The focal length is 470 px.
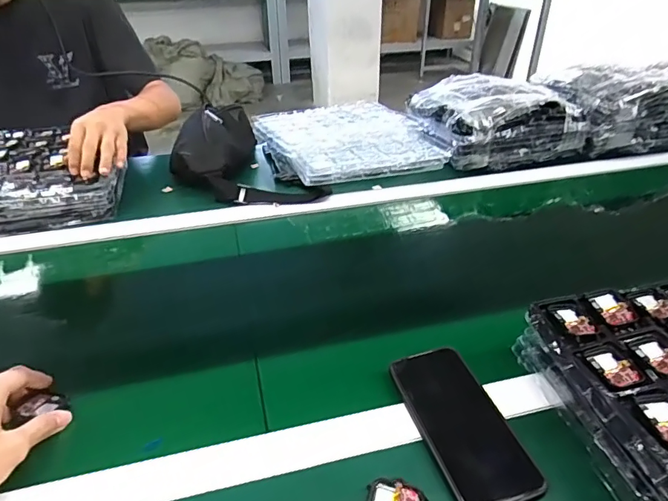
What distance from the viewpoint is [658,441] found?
1.127 feet

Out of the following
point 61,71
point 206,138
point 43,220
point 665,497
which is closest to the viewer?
point 665,497

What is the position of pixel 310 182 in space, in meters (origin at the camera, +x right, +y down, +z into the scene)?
(-0.042, -0.119, 0.818)

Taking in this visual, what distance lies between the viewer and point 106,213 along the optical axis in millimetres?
775

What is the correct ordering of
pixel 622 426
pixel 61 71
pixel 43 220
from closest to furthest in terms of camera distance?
pixel 622 426
pixel 43 220
pixel 61 71

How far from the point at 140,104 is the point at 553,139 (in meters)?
0.814

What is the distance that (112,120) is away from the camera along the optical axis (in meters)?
0.800

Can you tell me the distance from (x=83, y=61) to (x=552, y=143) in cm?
102.2

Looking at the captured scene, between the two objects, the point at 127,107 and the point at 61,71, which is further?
the point at 61,71

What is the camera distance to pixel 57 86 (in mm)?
1071

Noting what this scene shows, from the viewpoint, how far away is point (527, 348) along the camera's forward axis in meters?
0.489

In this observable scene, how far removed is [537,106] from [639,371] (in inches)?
24.76

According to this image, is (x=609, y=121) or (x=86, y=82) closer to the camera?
(x=609, y=121)

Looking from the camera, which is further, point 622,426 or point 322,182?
point 322,182

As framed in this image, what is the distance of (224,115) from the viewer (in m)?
0.966

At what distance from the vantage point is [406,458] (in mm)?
411

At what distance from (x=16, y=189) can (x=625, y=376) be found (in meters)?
0.837

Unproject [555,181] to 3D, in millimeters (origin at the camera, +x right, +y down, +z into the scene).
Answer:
(470, -145, 994)

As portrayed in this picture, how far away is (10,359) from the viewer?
1217mm

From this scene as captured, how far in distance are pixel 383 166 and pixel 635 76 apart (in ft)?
2.052

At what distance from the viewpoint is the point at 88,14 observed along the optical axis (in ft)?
3.241

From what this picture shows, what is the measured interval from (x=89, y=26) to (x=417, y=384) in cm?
101.6

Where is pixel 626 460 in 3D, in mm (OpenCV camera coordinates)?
(223, 160, 358)
